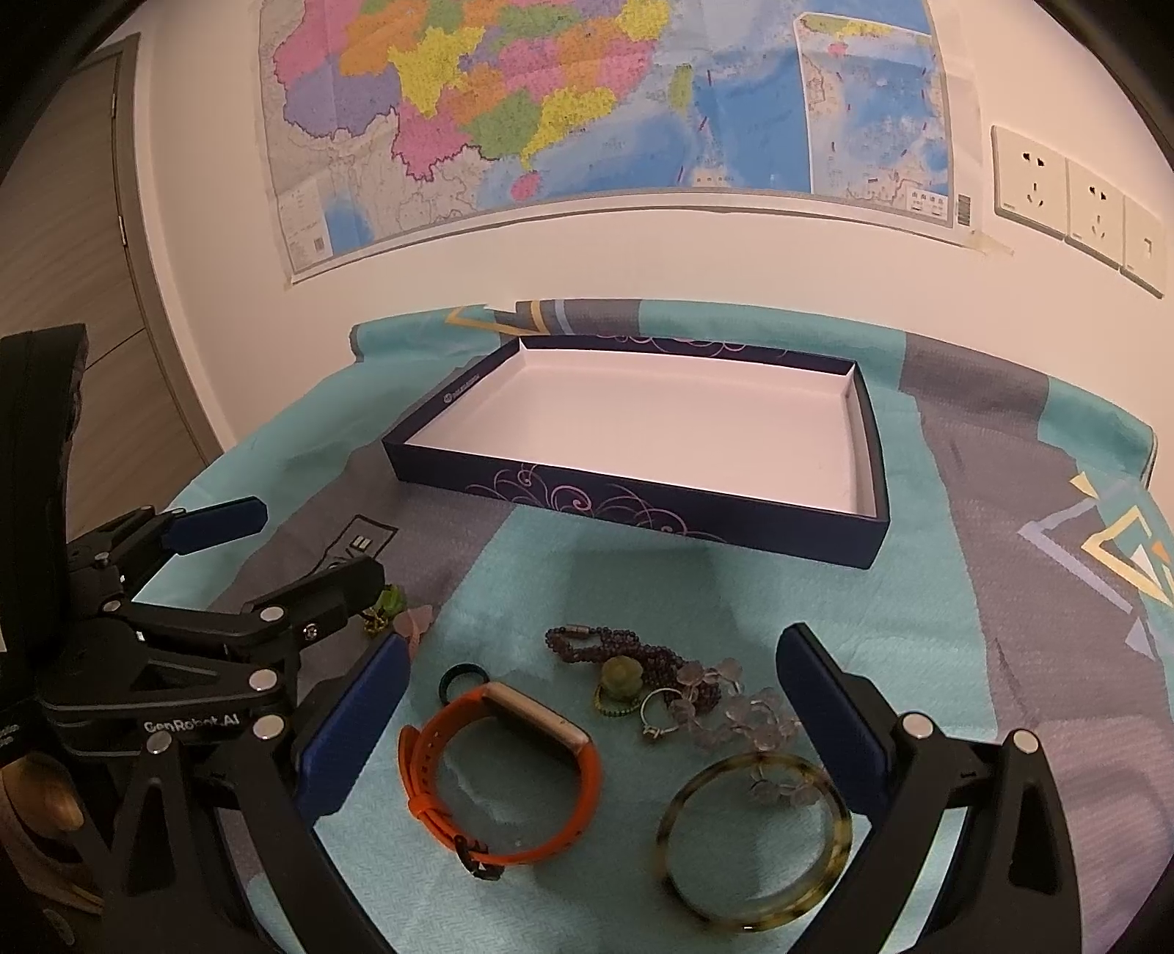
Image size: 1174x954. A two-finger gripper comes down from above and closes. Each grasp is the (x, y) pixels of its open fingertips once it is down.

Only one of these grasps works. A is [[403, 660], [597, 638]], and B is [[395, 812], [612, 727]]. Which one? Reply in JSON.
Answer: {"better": "B", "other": "misses"}

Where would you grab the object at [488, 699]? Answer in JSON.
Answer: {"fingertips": [[423, 861], [577, 702]]}

